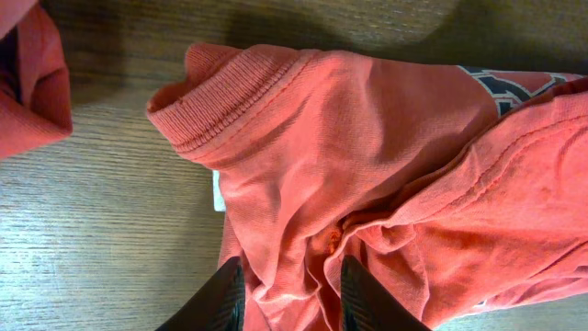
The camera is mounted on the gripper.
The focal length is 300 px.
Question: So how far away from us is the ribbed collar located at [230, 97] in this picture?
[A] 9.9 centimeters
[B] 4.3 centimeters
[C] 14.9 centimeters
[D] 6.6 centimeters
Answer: [A] 9.9 centimeters

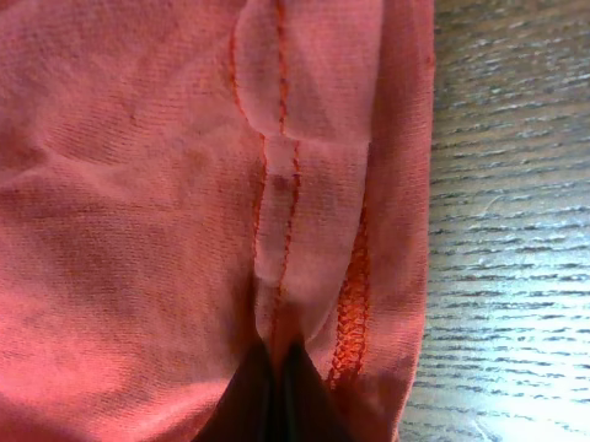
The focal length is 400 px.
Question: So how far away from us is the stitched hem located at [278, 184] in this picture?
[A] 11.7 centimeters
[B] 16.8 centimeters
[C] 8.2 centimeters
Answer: [C] 8.2 centimeters

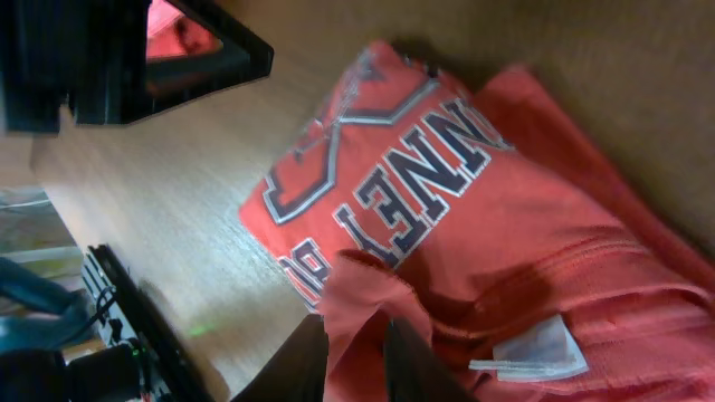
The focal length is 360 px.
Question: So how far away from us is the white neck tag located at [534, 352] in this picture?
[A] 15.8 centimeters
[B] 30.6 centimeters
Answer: [A] 15.8 centimeters

